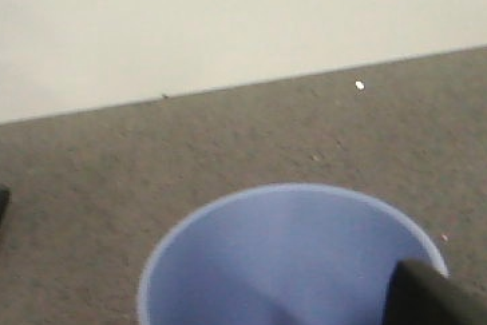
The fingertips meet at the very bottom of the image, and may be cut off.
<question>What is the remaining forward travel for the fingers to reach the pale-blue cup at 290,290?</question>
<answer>9.0 centimeters</answer>
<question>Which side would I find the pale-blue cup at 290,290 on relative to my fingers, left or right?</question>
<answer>right</answer>
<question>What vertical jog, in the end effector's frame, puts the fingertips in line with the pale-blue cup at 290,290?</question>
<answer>down 5.6 centimeters</answer>
